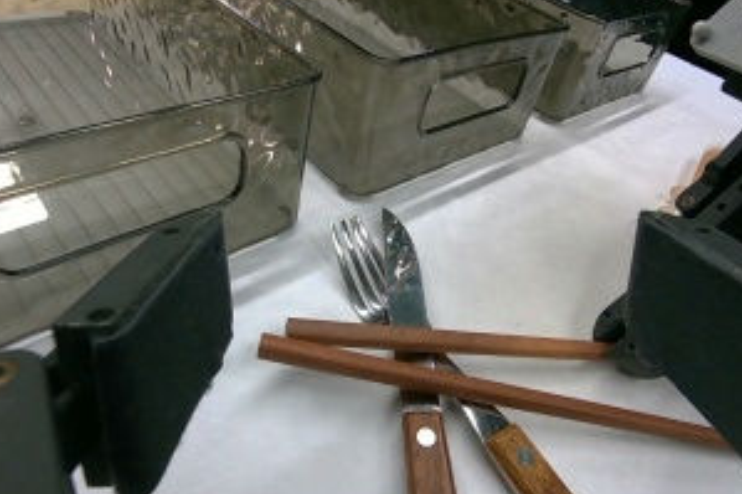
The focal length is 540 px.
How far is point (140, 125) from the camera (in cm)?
15.8
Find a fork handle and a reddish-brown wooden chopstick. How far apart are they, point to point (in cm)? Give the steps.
Fork handle: pixel (425, 420), depth ≈ 17.3 cm
Reddish-brown wooden chopstick: pixel (408, 338), depth ≈ 19.1 cm
Offset in the image plane ≈ 2.3 cm
Depth offset = 19.1 - 17.3 = 1.8 cm
Distance = √(offset in the image plane² + depth offset²) = √(2.3² + 1.8²) = 2.9 cm
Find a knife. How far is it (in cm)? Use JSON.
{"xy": [542, 477], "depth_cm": 16.4}
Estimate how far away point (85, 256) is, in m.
0.17
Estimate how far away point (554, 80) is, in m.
0.37
